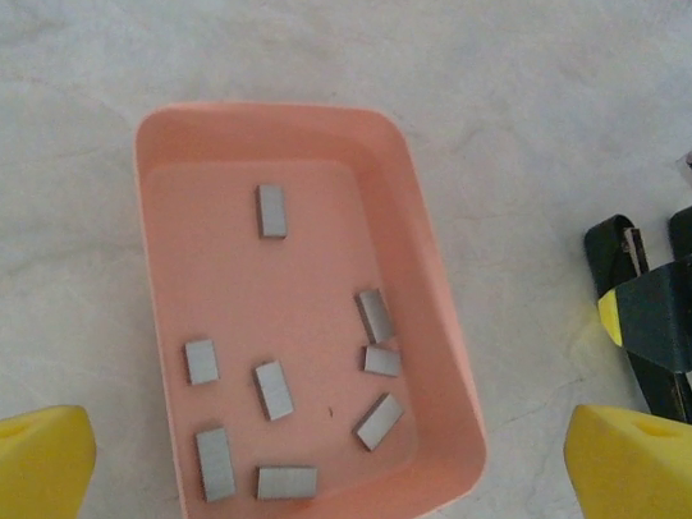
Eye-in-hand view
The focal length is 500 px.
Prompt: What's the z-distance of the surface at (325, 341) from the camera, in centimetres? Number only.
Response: 25

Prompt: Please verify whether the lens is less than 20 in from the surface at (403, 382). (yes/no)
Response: yes

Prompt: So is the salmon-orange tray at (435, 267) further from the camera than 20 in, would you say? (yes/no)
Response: no

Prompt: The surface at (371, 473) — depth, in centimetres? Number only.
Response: 24

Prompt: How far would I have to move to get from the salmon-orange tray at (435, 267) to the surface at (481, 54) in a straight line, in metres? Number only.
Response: 0.21

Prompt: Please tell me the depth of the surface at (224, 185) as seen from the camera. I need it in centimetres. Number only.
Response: 25

